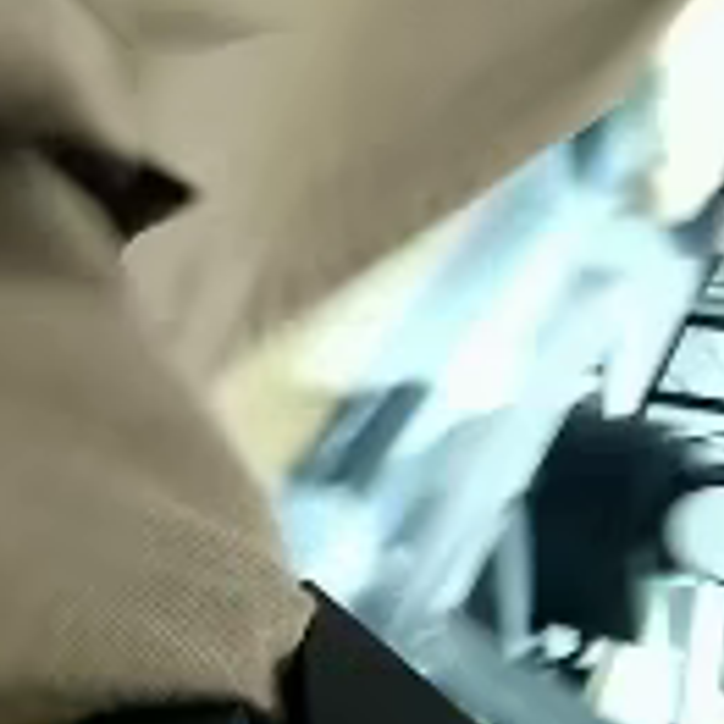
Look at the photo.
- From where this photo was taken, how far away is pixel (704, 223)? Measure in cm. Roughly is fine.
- Looks like 120cm.
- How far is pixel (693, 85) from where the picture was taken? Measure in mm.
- Its depth is about 954mm.
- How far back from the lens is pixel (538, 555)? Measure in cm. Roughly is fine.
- That's 79cm.
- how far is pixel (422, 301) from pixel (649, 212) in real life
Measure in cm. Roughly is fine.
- 42cm or so.
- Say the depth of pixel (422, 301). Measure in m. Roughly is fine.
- Somewhere near 0.65m.
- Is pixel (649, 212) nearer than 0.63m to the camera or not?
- Nope.
